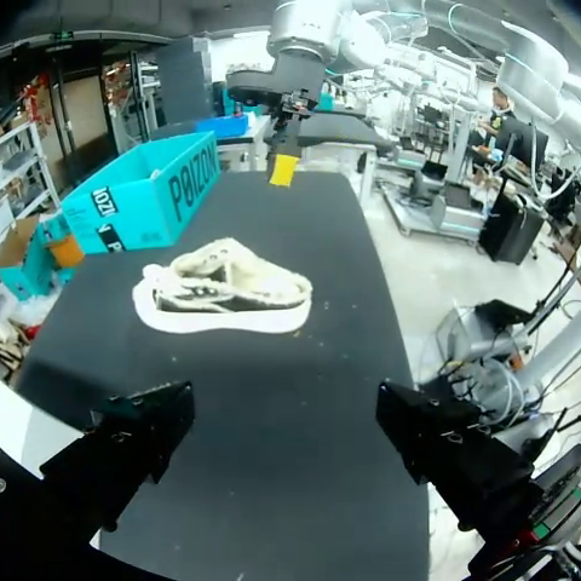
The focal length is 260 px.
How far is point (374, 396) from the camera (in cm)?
28.3
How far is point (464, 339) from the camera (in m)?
0.83
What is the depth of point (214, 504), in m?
0.20
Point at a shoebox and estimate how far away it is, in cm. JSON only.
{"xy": [141, 200], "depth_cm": 40.1}
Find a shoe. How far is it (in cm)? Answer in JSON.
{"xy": [217, 287], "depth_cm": 29.0}
